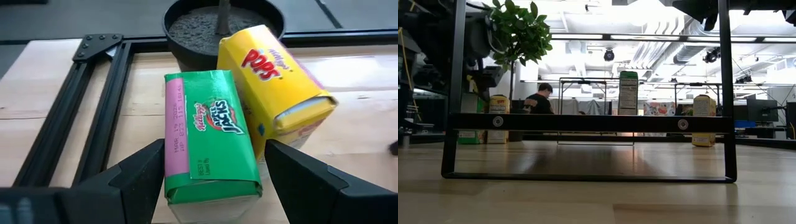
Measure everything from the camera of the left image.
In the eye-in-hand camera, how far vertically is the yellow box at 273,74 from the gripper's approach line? up: 3.8 cm
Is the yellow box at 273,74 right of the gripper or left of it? right
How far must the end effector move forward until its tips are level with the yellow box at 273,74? 1.6 cm
